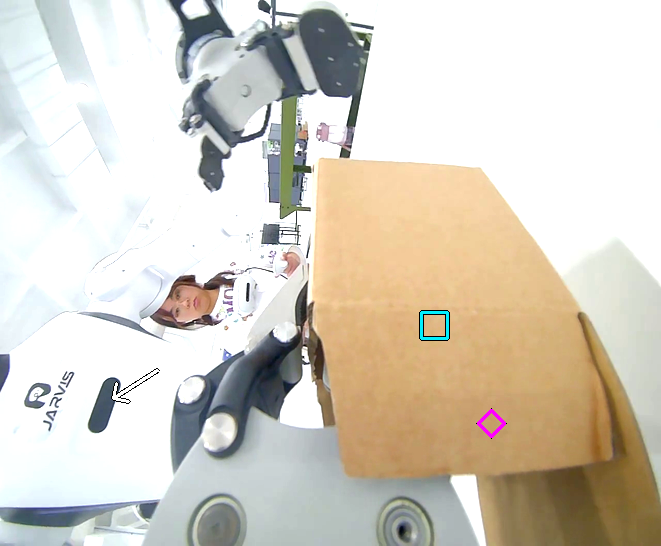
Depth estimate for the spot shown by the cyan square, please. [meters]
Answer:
0.068m
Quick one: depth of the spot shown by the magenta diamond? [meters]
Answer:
0.055m
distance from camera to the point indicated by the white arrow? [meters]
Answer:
0.316m
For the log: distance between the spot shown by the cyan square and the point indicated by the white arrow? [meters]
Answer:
0.444m
